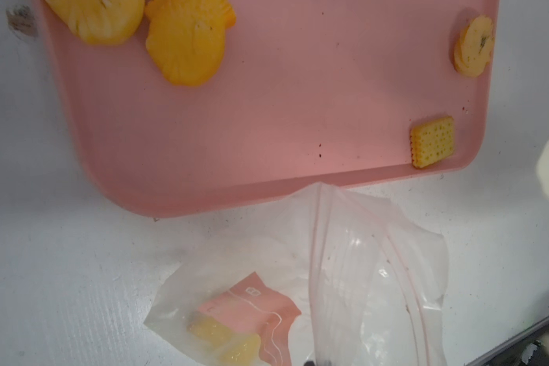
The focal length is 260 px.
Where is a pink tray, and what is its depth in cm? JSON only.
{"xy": [336, 72], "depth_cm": 18.5}
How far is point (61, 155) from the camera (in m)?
0.13
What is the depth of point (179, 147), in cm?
15.2
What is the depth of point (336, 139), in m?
0.20
